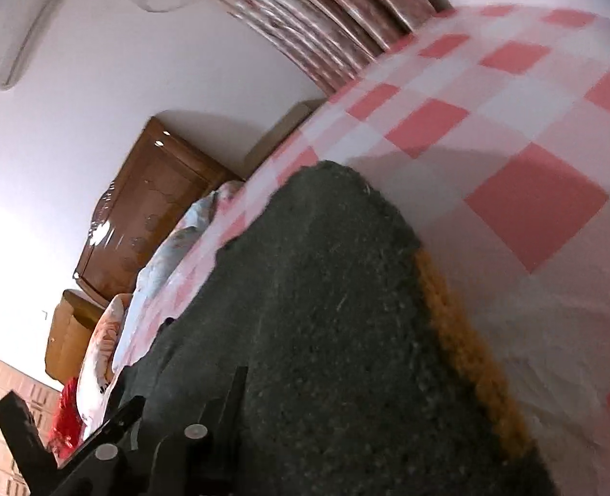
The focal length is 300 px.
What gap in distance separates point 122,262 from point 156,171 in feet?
2.385

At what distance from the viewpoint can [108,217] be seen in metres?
1.673

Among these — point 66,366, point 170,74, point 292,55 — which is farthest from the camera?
point 66,366

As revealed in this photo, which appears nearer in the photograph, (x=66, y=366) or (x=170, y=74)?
(x=170, y=74)

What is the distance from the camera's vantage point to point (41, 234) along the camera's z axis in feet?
5.455

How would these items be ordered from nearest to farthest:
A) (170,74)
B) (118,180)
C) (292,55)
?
(292,55), (170,74), (118,180)

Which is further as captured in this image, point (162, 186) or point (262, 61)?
point (162, 186)

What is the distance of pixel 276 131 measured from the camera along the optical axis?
1.500 metres

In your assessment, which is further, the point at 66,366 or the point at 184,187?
the point at 66,366

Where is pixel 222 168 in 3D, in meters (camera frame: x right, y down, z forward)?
(-0.470, -0.472, 1.648)

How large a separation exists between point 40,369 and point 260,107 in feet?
13.311

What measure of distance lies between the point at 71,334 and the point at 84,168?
1.587 meters

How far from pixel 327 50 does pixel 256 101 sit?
849 millimetres

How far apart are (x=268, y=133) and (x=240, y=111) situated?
0.207 m

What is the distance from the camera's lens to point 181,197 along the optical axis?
165.8 cm

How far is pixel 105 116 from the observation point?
1.387 m

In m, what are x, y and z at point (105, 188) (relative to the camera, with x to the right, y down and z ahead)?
(-1.295, -0.449, 1.626)

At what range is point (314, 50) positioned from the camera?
935 mm

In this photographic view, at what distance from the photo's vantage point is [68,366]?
2224 millimetres

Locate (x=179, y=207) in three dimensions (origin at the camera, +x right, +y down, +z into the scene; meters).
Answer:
(-0.748, -0.267, 1.679)

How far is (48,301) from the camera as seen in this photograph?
6.522 ft

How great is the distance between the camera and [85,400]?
3.279ft

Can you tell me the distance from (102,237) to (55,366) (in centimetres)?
204.7
